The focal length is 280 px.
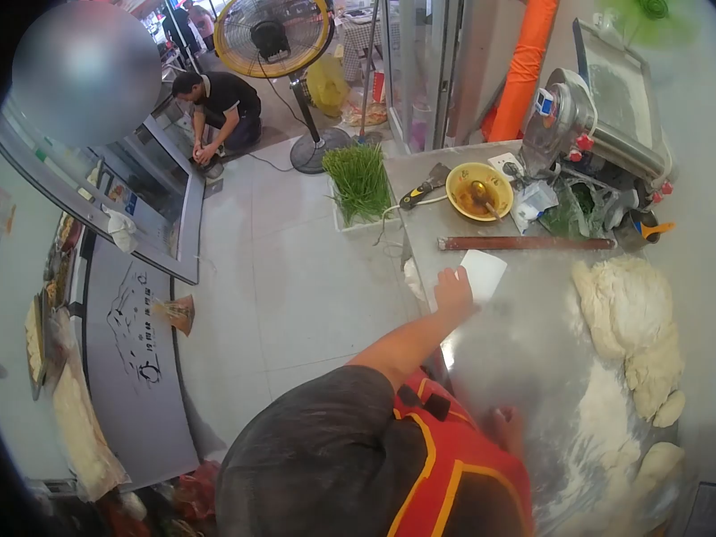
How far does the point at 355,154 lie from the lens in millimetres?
1408

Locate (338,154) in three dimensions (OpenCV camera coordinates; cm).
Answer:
(-11.5, -61.6, 139.6)

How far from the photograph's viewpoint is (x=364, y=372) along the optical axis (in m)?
0.27

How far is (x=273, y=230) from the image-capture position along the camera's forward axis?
168.7cm

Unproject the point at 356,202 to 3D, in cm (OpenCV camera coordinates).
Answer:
(-1.0, -37.6, 154.8)

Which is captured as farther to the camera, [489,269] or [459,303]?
[489,269]

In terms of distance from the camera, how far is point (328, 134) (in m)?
1.81

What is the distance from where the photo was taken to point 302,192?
1.73 meters

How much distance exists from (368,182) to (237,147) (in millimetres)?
1137

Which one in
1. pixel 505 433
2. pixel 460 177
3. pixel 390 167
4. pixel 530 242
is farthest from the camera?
pixel 390 167

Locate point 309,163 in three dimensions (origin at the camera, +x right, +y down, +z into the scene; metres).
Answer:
(-0.340, -0.708, 1.746)

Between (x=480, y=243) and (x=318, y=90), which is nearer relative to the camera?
(x=480, y=243)

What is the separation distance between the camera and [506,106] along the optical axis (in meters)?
0.79

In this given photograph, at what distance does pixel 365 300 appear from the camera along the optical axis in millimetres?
1407

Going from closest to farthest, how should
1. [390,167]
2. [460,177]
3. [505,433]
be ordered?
[505,433], [460,177], [390,167]

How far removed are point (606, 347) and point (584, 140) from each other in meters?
0.49

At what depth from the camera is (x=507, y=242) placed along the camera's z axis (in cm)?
58.8

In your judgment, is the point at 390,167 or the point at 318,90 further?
the point at 318,90

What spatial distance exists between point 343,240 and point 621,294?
1324mm

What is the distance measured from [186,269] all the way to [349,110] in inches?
61.90

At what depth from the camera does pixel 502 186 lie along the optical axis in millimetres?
616

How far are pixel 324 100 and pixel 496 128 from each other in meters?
1.44

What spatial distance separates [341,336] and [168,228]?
4.604 feet
